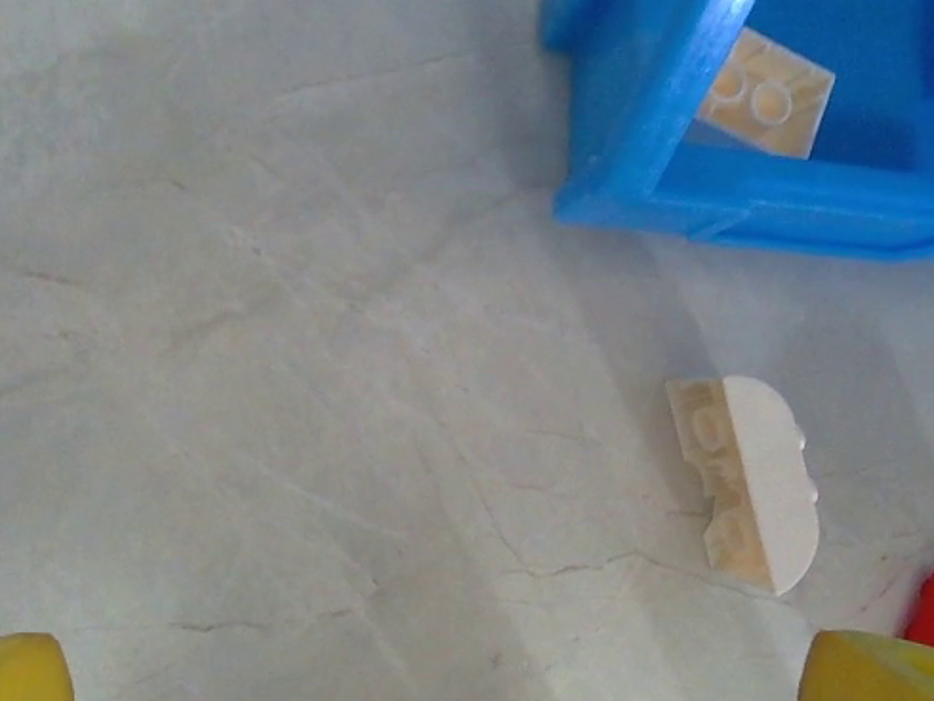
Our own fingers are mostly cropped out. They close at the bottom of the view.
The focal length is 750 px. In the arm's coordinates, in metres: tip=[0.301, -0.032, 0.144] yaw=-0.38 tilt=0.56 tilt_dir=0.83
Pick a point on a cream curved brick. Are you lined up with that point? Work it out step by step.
Cream curved brick: pixel (744, 484)
Spot straight below the gripper: (334, 541)
Offset right in the image ≈ 0.112 m
Offset up in the image ≈ 0.016 m
Image right, in the arm's axes = (cos(yaw), sin(yaw)) = (cos(-0.38), sin(-0.38)) = (0.929, -0.371)
Image up, in the arm's axes = (-sin(yaw), cos(yaw)) = (0.371, 0.929)
Move = offset right * image right + offset up * image up = 0.112 * (0.929, -0.371) + 0.016 * (0.371, 0.929) = (0.110, -0.027) m
Target = tip + move = (0.301, -0.032) + (0.110, -0.027) = (0.411, -0.059) m
Distance to move = sqrt(0.110^2 + (-0.027)^2) = 0.113 m
Lined up (within 0.02 m)? 0.113 >= 0.02, so no
